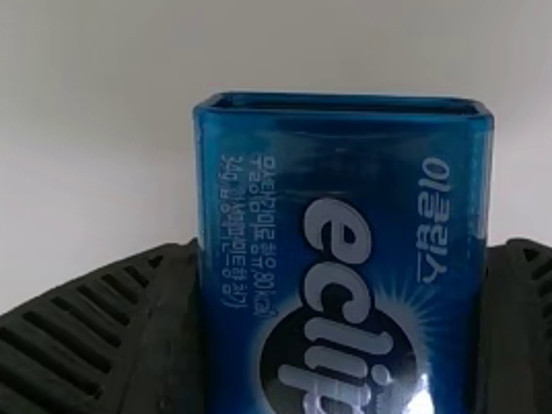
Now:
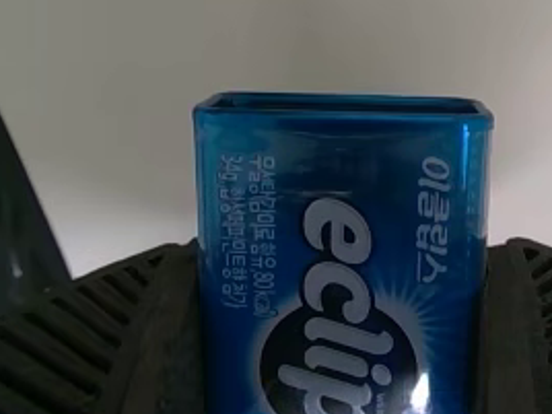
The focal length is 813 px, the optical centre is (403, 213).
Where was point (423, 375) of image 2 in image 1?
moved
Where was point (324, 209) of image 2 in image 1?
moved
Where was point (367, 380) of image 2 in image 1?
moved
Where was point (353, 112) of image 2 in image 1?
on the gripper
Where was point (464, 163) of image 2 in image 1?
moved
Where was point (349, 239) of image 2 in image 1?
moved
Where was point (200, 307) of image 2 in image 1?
on the gripper
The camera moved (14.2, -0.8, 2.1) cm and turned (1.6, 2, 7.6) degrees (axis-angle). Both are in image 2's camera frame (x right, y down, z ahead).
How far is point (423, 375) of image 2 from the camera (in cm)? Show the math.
Same point in image 1: it moved, so can't triangulate
Depth ≈ 10.8 cm
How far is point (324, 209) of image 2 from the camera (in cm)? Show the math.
Same point in image 1: it moved, so can't triangulate
Depth ≈ 10.3 cm
